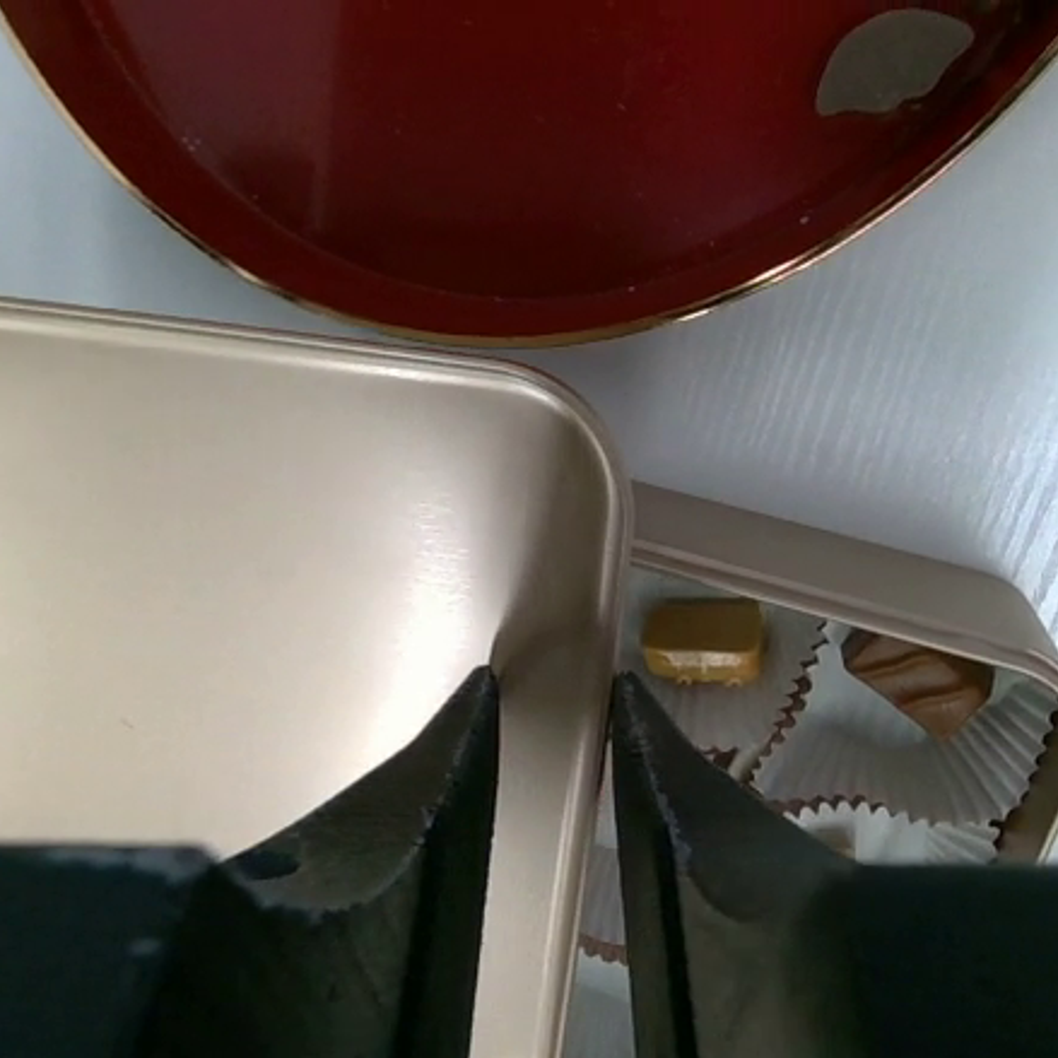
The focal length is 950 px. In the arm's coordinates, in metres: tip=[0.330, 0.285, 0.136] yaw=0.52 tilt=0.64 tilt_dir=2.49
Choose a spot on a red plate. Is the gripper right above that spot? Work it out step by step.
Red plate: pixel (473, 169)
Going straight down, the gripper lands at: (552, 690)
Error right in the picture ~ -0.056 m
Error up in the picture ~ 0.091 m
Picture right, in the arm's axes = (cos(yaw), sin(yaw)) = (cos(0.52), sin(0.52)) = (0.868, 0.497)
Picture up, in the arm's axes = (-sin(yaw), cos(yaw)) = (-0.497, 0.868)
Move = error right * picture right + error up * picture up = -0.056 * (0.868, 0.497) + 0.091 * (-0.497, 0.868) = (-0.094, 0.051) m
New position = tip + move = (0.330, 0.285) + (-0.094, 0.051) = (0.236, 0.336) m
Length of the move = sqrt((-0.094)**2 + 0.051**2) = 0.107 m
Lined up (within 0.02 m)? 0.107 >= 0.02, so no
